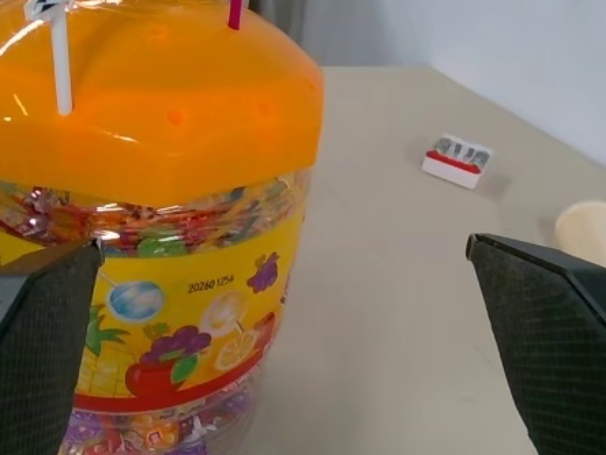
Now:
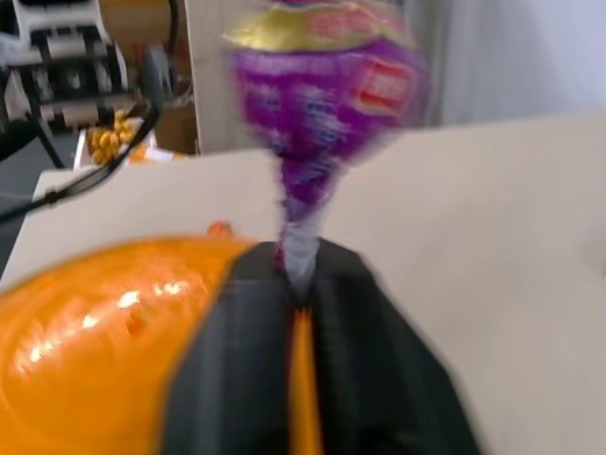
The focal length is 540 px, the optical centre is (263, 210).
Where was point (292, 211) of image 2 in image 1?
moved
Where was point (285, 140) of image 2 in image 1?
moved
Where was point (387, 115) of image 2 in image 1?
moved
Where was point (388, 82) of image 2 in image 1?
moved
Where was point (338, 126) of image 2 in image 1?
moved
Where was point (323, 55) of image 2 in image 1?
out of view
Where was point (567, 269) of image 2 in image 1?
[395, 160]
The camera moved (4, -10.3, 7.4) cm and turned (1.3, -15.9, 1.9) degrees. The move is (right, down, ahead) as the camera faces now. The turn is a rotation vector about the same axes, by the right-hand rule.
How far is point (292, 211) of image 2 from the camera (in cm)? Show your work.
Same point in image 1: it moved, so can't triangulate
Estimated depth ≈ 8.3 cm
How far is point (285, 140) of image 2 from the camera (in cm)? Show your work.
Same point in image 1: it moved, so can't triangulate
Estimated depth ≈ 8.1 cm
